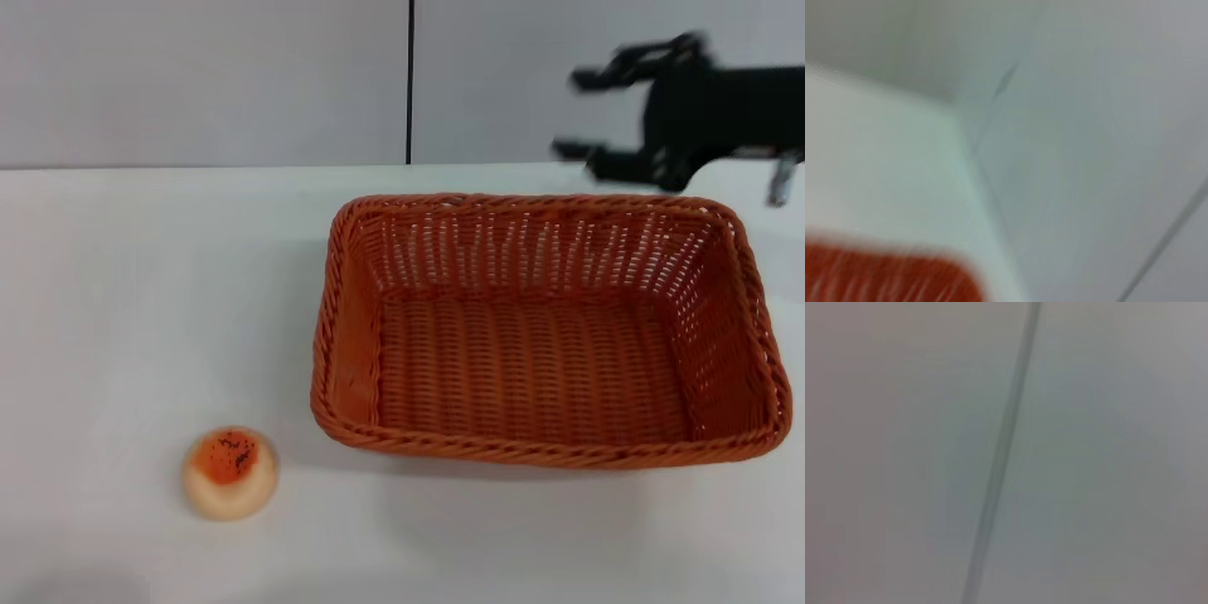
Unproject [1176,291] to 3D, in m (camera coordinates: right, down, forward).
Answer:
(0.127, 0.106, 0.300)

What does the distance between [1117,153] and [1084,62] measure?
13.1 cm

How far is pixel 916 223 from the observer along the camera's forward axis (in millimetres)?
474

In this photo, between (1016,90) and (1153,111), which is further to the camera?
(1016,90)

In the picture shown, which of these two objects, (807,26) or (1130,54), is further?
(807,26)

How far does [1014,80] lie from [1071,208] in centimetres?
24.3

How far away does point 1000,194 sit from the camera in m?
0.56

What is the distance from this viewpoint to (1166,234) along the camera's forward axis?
318 mm

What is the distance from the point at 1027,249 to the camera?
1.567 feet

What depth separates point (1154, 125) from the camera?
1.157 feet

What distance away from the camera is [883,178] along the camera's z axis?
523mm

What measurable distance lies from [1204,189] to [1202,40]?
12.5cm

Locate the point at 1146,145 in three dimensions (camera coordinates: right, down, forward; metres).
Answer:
(0.125, -0.005, 0.354)

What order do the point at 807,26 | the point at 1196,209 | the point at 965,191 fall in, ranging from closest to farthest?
the point at 1196,209 → the point at 965,191 → the point at 807,26

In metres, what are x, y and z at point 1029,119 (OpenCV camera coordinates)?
(0.030, -0.043, 0.537)

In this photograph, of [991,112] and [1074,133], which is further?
[991,112]

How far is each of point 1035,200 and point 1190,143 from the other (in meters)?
0.21

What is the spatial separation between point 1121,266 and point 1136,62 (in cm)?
19.3

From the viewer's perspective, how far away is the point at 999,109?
61.3 cm

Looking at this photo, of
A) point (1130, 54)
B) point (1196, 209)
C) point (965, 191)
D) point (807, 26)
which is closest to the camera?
point (1196, 209)

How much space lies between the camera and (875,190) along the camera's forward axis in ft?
1.64

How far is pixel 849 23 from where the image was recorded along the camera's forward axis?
2.784ft

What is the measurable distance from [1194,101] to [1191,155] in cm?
4.5
